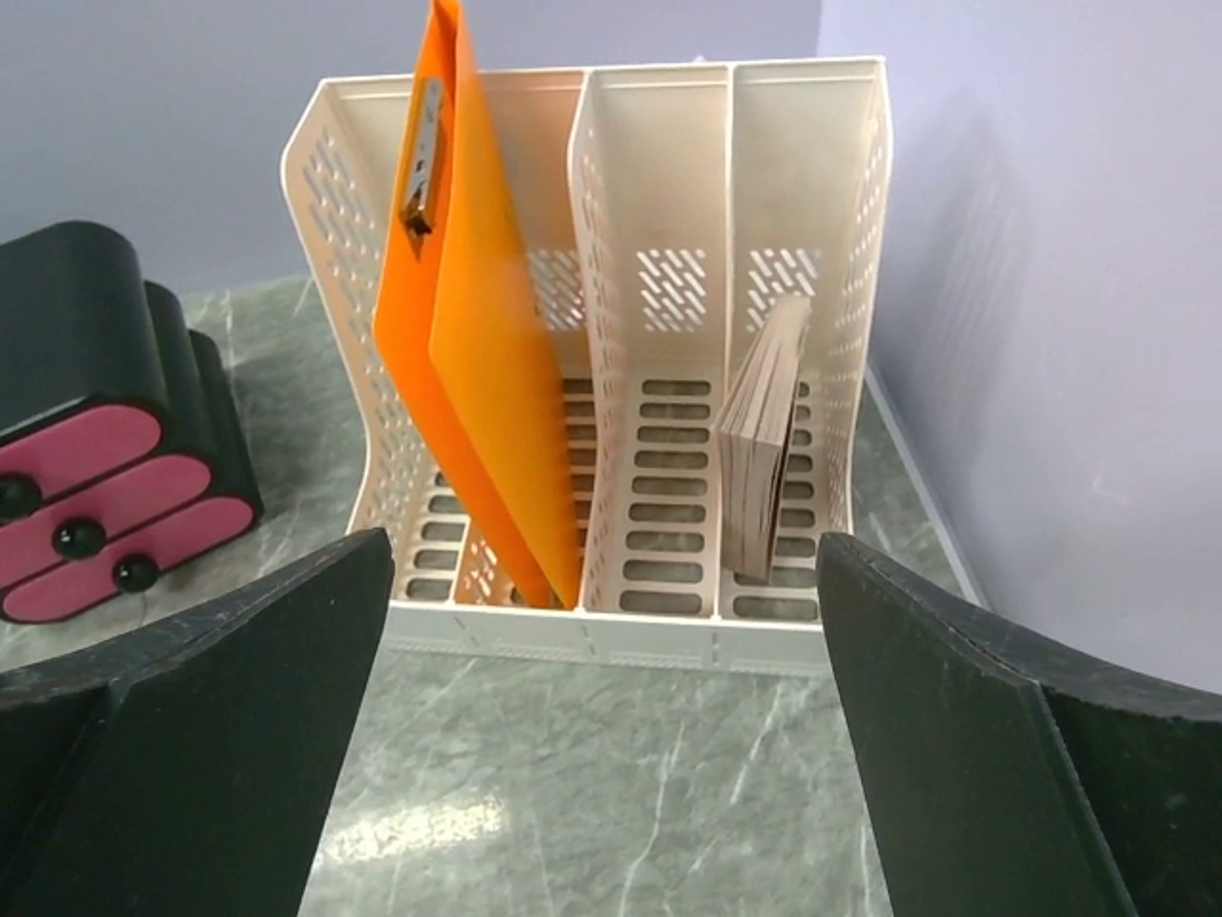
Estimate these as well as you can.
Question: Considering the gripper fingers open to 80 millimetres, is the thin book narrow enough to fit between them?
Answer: Yes

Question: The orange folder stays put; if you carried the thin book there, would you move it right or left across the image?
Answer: Left

